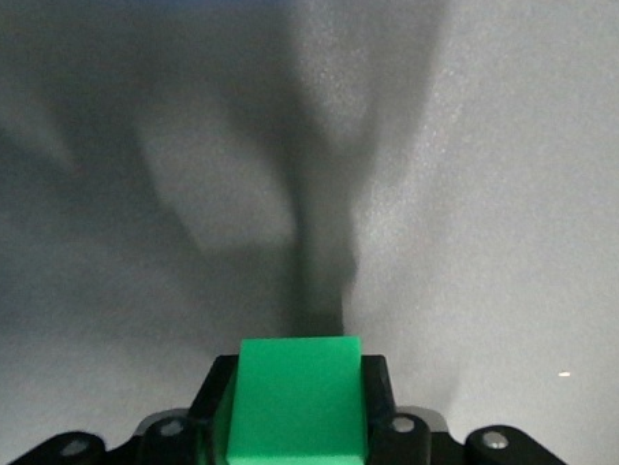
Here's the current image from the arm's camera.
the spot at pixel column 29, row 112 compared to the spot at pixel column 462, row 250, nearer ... The spot at pixel column 29, row 112.
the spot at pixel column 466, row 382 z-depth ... 214 mm.
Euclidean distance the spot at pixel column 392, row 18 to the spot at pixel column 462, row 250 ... 78 mm.
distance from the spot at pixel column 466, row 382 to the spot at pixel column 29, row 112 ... 180 mm.
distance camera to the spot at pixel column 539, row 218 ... 156 mm.
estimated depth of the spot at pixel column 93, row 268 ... 161 mm.
